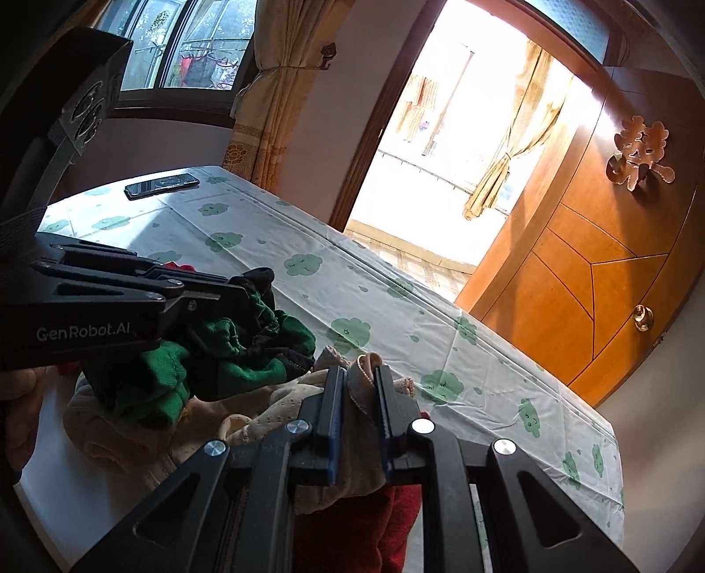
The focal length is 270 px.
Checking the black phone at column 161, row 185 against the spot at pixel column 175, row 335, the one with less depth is the spot at pixel column 175, row 335.
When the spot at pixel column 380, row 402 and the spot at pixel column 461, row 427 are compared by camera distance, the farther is the spot at pixel column 461, row 427.
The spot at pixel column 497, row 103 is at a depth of two hundred one centimetres.
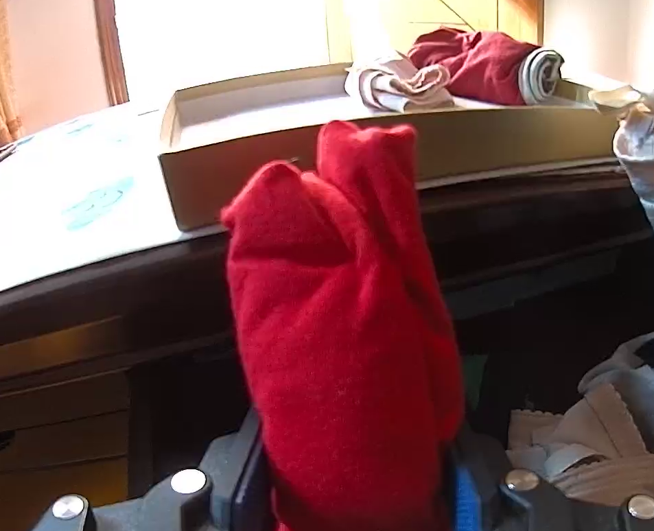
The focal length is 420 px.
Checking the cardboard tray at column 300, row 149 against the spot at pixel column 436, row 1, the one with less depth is the cardboard tray at column 300, row 149.
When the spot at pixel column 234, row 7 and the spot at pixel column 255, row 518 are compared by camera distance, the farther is the spot at pixel column 234, row 7.
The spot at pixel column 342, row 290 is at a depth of nine centimetres.
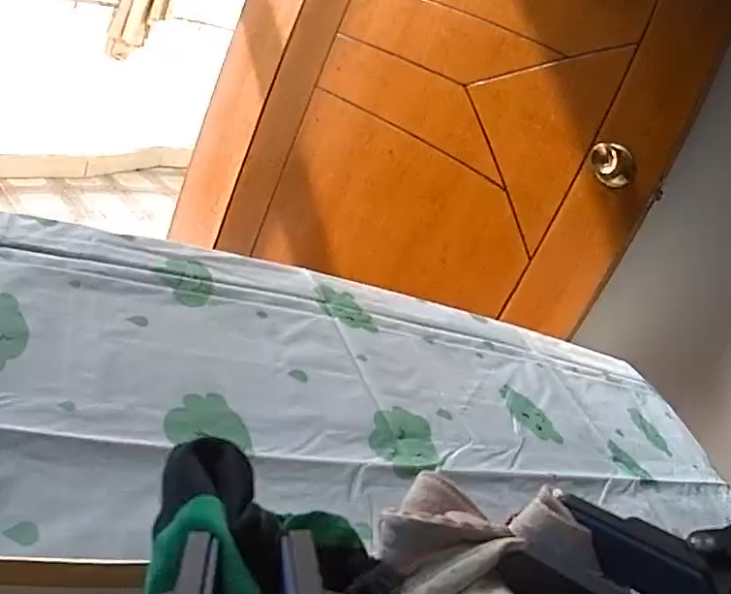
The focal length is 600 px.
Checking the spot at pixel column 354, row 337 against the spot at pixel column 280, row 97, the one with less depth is the spot at pixel column 354, row 337.
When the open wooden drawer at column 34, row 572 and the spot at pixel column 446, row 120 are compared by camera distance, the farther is the spot at pixel column 446, row 120.
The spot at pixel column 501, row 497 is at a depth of thirty-four centimetres.
